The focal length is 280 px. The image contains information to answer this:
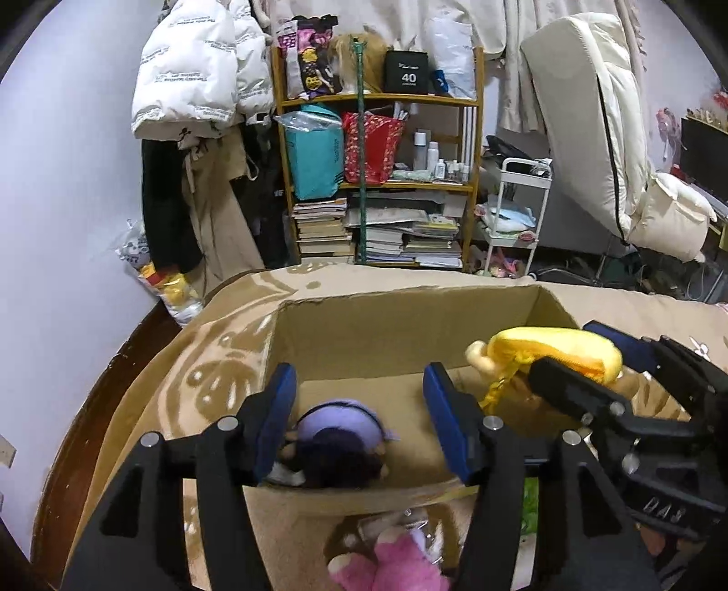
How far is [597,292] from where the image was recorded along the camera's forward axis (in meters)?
0.418

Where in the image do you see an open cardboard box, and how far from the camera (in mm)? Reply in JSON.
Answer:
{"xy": [364, 337], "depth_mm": 242}

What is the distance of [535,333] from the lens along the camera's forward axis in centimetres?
12.0

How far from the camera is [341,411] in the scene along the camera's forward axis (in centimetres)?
18.6

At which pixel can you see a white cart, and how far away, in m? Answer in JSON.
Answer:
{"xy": [514, 217], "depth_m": 0.854}

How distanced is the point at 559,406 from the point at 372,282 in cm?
37.4

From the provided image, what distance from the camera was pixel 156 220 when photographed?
2.277ft

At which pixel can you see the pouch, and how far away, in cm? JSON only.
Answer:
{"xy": [555, 350], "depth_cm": 10.7}

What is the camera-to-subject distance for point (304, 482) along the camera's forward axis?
131 mm

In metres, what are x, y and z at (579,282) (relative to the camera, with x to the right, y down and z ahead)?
(1.028, -0.064, 1.014)

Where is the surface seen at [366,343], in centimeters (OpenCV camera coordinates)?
(0.6, 4.1, 24.8)

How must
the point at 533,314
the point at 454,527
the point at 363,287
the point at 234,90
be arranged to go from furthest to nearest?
1. the point at 234,90
2. the point at 363,287
3. the point at 533,314
4. the point at 454,527

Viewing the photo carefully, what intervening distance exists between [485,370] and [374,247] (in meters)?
0.956

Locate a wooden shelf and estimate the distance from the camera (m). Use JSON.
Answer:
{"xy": [414, 185], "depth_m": 0.922}

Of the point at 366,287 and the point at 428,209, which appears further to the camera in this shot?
the point at 428,209

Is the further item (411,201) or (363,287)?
(411,201)

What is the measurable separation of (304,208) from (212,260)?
393 millimetres

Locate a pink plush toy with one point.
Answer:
[391,564]

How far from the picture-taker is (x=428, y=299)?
22.4 centimetres

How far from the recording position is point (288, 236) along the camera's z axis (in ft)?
3.477

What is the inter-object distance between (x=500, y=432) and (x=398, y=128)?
0.969m

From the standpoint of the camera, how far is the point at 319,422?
177 millimetres
